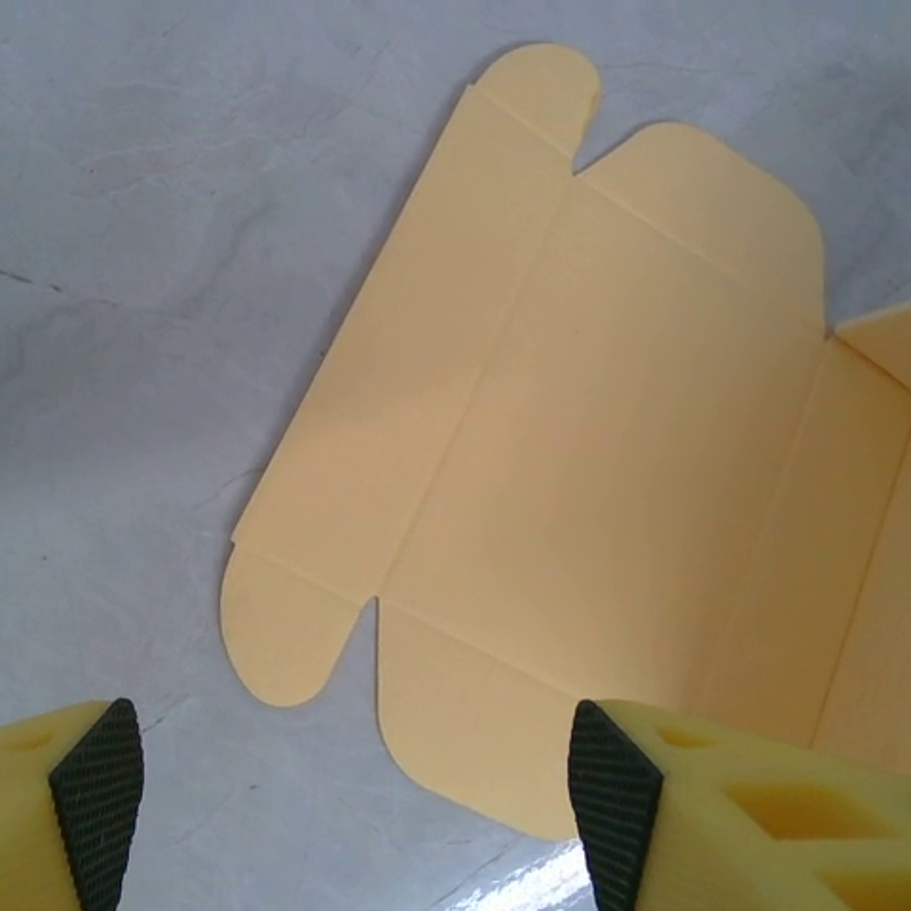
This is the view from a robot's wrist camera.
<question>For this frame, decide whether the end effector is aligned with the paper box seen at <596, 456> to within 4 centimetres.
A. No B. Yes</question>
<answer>A.</answer>
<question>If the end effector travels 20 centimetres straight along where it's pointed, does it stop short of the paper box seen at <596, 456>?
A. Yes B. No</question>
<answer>B.</answer>
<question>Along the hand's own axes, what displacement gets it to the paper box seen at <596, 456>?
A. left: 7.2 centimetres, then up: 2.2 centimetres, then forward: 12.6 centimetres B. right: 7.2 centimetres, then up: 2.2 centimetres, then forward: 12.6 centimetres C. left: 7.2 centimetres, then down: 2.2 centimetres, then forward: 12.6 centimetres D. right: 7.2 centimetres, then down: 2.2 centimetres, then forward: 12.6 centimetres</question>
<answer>D.</answer>
